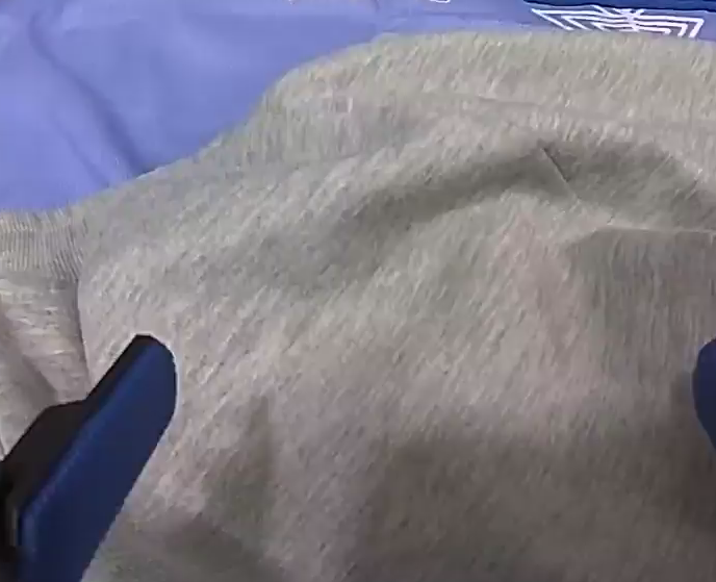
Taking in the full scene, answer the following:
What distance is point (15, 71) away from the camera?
0.348 meters

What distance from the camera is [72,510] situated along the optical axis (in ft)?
0.274

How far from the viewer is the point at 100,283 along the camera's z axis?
17.3 cm

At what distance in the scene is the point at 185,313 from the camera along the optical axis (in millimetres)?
162

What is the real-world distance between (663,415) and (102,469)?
110 millimetres

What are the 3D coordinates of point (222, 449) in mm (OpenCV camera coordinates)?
(-32, 37, 144)

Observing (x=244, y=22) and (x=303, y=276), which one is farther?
(x=244, y=22)

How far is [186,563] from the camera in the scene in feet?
0.426

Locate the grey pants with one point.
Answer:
(536,276)

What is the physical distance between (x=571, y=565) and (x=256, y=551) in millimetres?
66

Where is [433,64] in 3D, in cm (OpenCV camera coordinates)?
(2.5, -7.5, 20.1)

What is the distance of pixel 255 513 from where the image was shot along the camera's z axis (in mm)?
137

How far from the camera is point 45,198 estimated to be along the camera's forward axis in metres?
0.279

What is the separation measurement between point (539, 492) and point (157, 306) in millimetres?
104

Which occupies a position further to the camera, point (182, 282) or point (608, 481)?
point (182, 282)

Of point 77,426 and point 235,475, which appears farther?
point 235,475

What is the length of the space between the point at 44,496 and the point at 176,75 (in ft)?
0.979

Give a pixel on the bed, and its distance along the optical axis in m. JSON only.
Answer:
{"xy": [119, 80], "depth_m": 0.334}

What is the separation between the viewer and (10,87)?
338 mm
